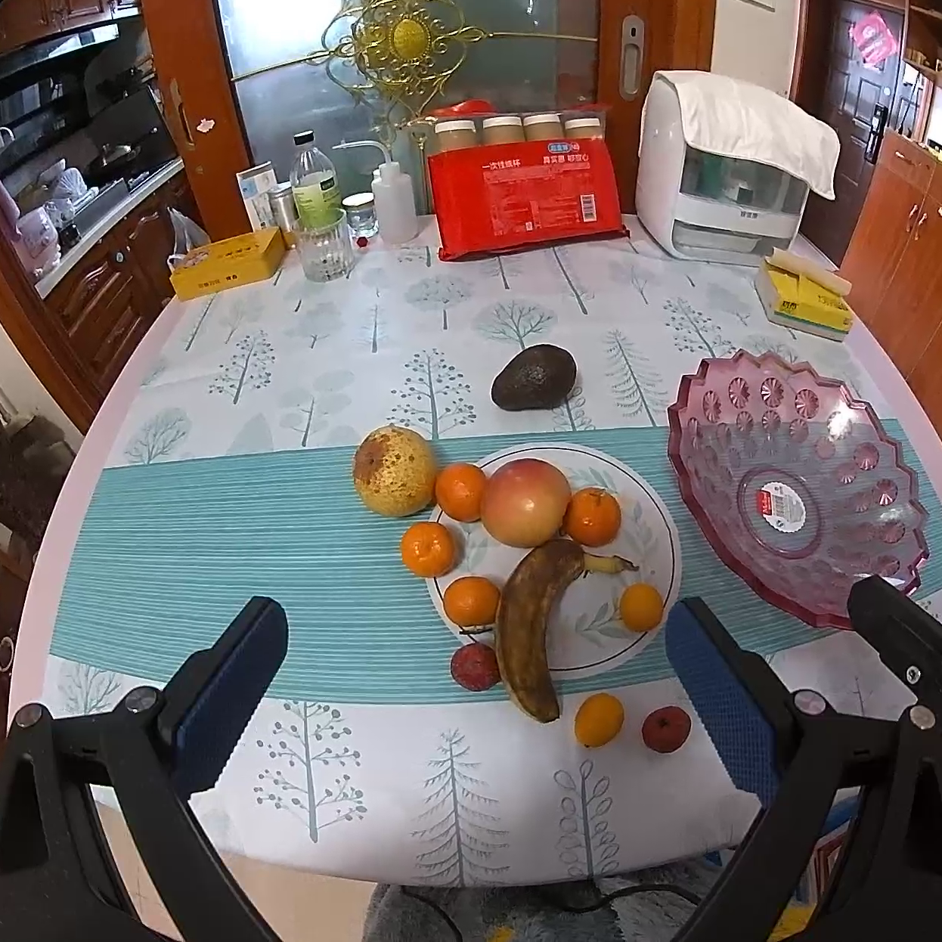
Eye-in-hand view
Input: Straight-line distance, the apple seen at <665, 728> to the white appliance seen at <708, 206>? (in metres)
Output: About 0.629 metres apart.
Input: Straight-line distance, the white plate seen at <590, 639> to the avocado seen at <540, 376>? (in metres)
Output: About 0.226 metres apart.
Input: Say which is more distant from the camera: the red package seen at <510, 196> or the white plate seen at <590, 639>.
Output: The red package is further.
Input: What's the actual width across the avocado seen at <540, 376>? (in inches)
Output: Close to 2.9 inches.
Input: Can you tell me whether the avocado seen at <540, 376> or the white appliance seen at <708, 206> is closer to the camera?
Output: The avocado.
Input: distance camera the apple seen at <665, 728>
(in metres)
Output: 0.247 metres.
